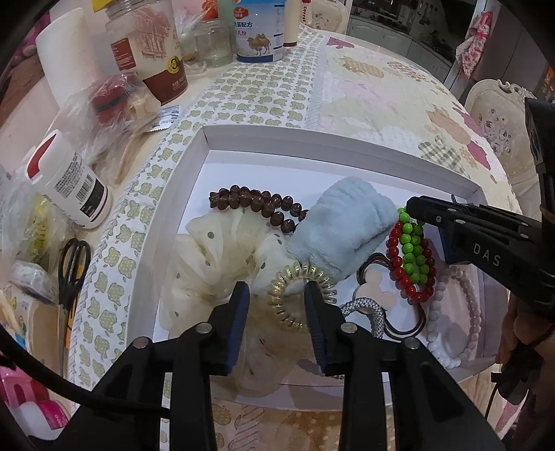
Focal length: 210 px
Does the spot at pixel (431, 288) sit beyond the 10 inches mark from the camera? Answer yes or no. no
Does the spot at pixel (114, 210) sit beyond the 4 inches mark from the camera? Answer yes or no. yes
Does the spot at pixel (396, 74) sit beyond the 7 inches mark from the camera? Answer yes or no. yes
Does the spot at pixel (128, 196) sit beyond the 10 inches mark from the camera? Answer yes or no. no
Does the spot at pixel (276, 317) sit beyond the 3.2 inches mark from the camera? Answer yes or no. yes
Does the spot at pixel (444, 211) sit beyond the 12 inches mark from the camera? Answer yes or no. no
